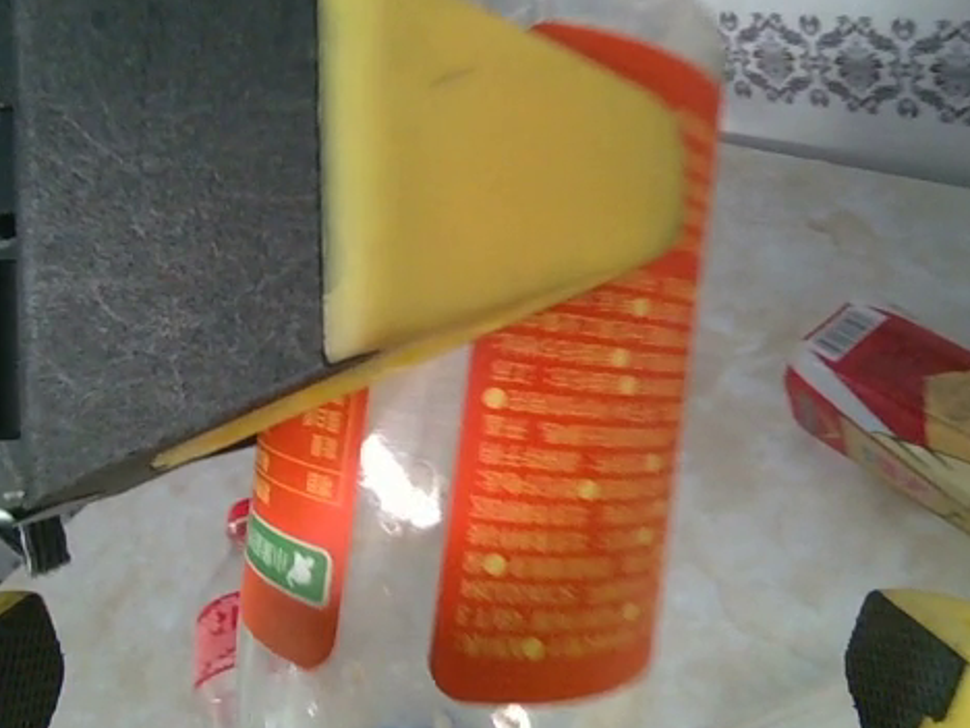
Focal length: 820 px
[request] To get my fingers lined up with the red-labelled bottle at <220, 644>, which way and how far do I move sideways (centimeters)?
[reply] Left by 12.0 cm
[request] From where this photo was taken, how far away is the red-labelled bottle at <220, 644> (centimeters)?
[reply] 42.3 cm
[request] up or down in the cam view to aim at the red-labelled bottle at <220, 644>
[reply] Down
